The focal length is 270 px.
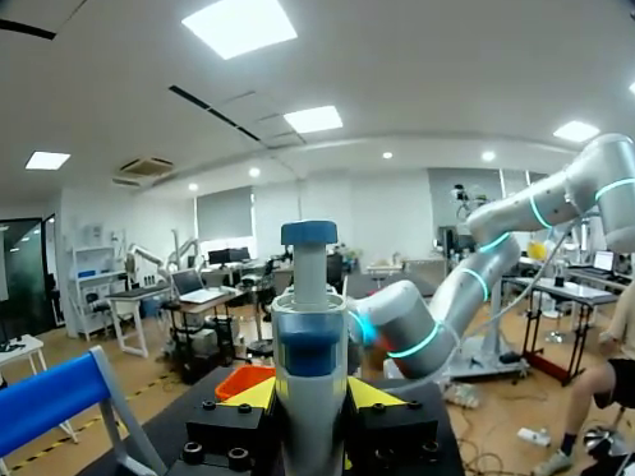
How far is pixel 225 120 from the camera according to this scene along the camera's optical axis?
2784mm

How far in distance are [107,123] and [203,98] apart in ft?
3.52

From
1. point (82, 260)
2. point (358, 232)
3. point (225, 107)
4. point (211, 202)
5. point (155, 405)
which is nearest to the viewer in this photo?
point (155, 405)

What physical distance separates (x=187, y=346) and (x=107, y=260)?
10.368ft

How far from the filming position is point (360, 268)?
210.48 inches

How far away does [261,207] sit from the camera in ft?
19.10

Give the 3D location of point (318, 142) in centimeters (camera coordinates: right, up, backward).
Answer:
(2.6, 140.8, -380.3)

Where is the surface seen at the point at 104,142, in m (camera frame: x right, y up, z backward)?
(-2.481, 1.265, -2.343)

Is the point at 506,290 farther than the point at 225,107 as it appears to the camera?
Yes

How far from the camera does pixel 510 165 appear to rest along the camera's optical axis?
426.6 centimetres

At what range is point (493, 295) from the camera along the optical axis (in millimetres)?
1974

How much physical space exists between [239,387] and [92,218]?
4892 millimetres

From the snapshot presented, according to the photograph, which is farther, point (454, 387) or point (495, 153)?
point (495, 153)

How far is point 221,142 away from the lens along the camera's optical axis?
11.250 ft

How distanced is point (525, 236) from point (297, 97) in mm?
5024

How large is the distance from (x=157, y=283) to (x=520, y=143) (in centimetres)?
565.3

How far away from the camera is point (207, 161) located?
4093 millimetres

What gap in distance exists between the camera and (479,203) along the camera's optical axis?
199.3cm

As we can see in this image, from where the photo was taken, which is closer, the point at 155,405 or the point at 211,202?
the point at 155,405

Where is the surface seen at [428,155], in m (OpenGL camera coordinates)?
(1.874, 1.463, -4.216)

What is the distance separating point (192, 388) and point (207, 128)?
3018mm

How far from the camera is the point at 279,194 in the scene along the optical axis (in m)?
5.74

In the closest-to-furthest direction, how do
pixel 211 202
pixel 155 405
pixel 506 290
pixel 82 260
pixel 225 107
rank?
pixel 155 405 → pixel 225 107 → pixel 82 260 → pixel 506 290 → pixel 211 202
